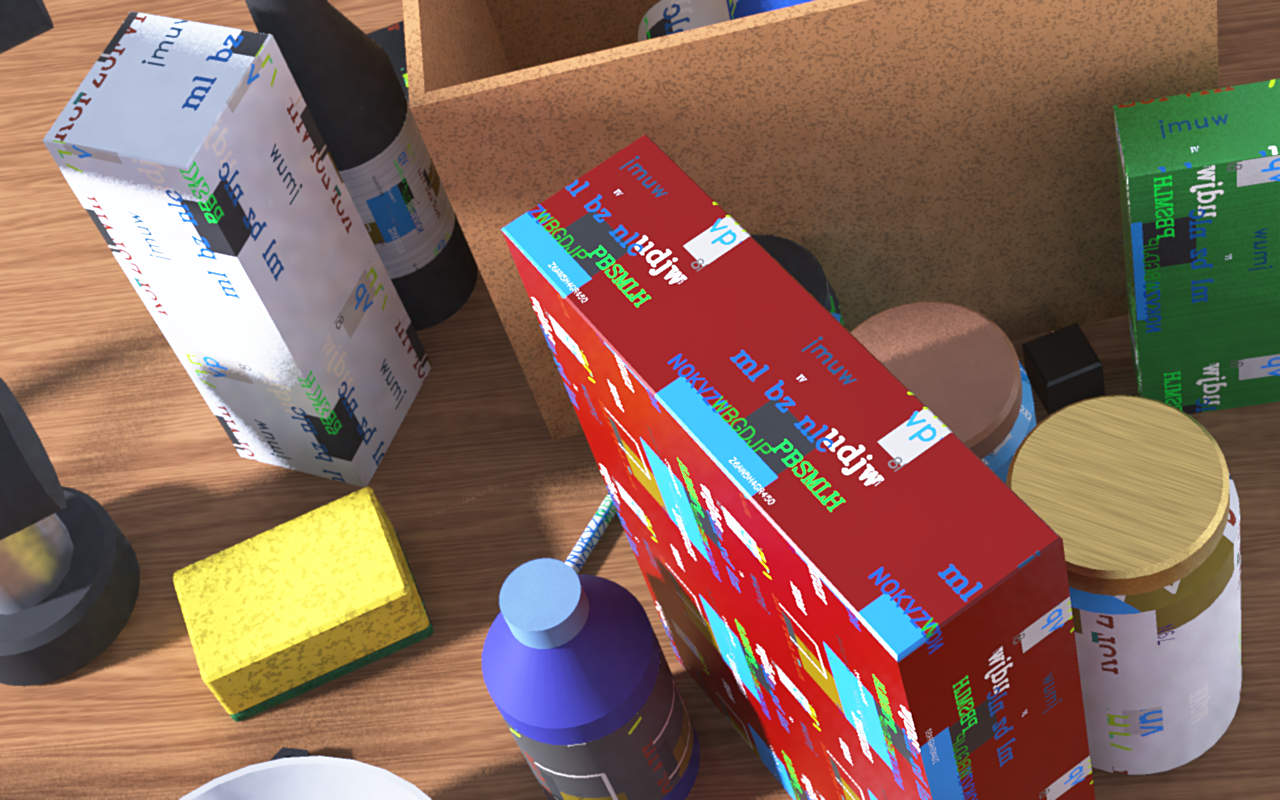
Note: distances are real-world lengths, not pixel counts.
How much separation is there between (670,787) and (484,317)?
277 mm

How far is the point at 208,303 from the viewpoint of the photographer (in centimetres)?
94.3

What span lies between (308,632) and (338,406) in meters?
0.105

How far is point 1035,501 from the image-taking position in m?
0.781

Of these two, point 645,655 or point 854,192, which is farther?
point 854,192

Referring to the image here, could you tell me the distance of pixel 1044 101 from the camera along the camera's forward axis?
0.886 metres

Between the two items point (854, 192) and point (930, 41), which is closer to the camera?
point (930, 41)

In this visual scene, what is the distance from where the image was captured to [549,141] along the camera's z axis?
87.4 centimetres

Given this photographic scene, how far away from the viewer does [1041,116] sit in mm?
893

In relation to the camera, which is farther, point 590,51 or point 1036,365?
point 590,51

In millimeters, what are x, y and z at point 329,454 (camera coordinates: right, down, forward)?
(-138, 24, 1017)

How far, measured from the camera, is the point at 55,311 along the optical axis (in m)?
1.138

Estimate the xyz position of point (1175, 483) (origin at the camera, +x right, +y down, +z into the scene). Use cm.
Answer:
(18.1, 2.8, 77.4)

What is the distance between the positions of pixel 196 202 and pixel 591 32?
28.3 centimetres

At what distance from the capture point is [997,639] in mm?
630

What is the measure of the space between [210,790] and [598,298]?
12.35 inches

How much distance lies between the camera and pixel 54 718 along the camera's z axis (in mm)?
996
